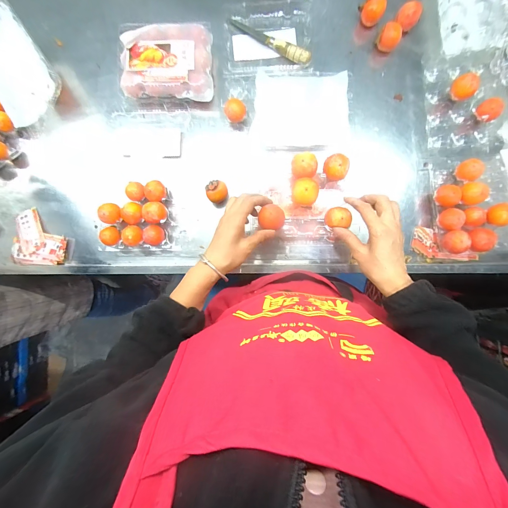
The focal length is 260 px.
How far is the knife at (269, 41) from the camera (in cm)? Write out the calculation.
Edges: (229, 23), (310, 61)
True size parallel to the image plane ~ 18.9 cm
Apparent size = sqrt((310 - 229)**2 + (61 - 23)**2) = 89 px
Depth = focal length * true size / apparent size = 260 * 18.9 / 89 = 55.2 cm
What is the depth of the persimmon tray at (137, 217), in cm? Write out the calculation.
Edges: (97, 213), (168, 213)
True size parallel to the image plane ~ 15.1 cm
Apparent size = 168 - 97 = 71 px
Depth = focal length * true size / apparent size = 260 * 15.1 / 71 = 55.3 cm
